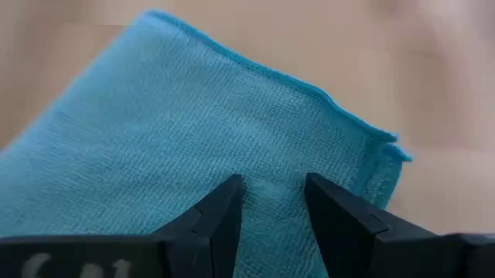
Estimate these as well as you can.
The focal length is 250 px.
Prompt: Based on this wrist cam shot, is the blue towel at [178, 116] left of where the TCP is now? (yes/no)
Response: yes

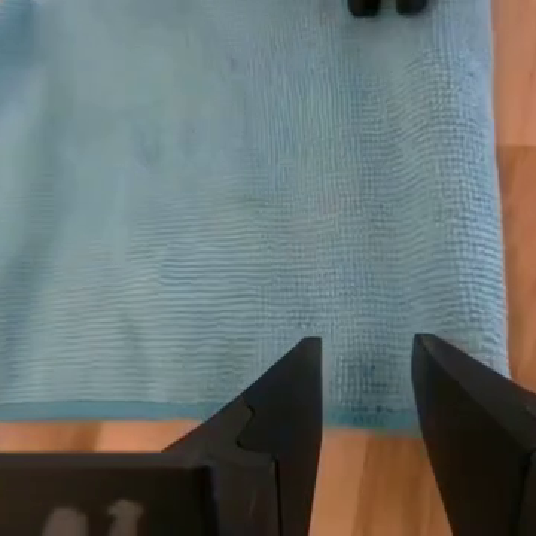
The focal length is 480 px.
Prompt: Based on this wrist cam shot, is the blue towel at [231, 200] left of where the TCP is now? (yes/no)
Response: yes

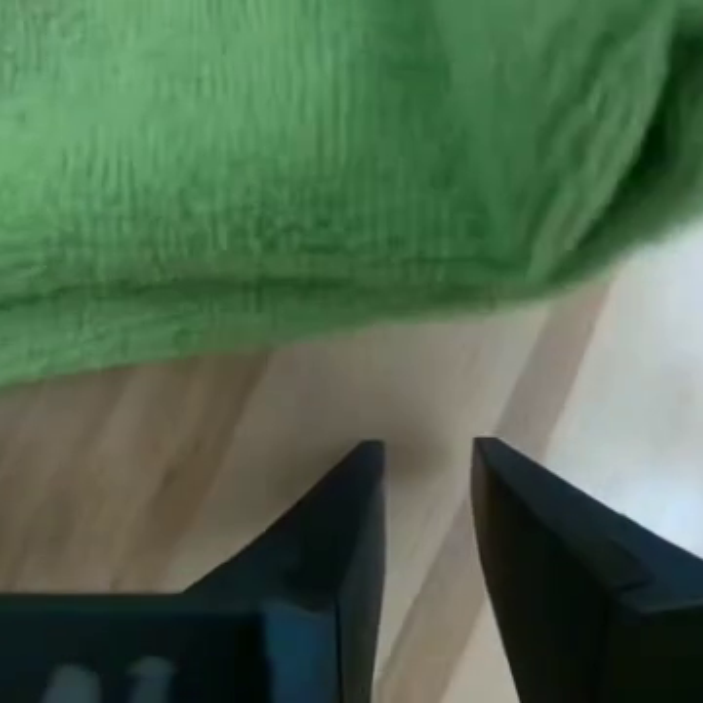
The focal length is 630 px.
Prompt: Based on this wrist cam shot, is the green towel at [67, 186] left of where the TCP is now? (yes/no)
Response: yes

